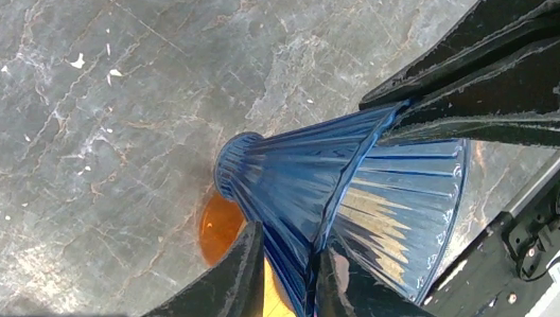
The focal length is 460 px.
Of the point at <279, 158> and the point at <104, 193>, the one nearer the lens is the point at <279, 158>.
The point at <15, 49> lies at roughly 32 centimetres from the camera.
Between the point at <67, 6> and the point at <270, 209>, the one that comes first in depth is the point at <270, 209>.
